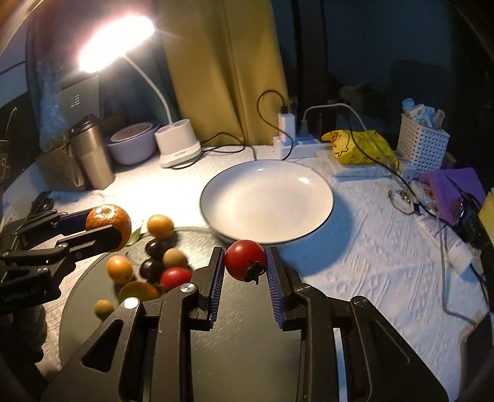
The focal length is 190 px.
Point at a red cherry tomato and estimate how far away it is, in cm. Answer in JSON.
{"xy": [246, 256], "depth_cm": 11.0}
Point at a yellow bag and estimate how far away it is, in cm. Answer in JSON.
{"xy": [347, 154], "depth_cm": 28.4}
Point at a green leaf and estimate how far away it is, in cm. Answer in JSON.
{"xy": [134, 237], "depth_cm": 23.6}
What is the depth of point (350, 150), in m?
0.283
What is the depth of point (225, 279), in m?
0.185
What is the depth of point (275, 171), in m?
0.309
